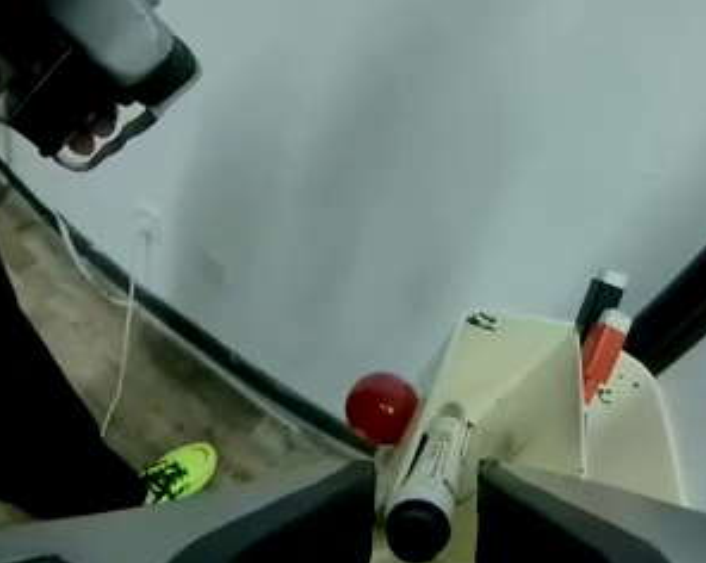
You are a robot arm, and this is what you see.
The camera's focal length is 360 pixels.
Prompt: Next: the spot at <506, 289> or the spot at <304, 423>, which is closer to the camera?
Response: The spot at <506, 289>

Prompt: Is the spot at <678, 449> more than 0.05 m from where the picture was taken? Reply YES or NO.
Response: YES

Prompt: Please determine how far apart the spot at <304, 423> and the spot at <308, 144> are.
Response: 0.726 m

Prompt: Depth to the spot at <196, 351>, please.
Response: 1.056 m

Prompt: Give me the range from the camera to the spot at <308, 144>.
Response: 0.630 m

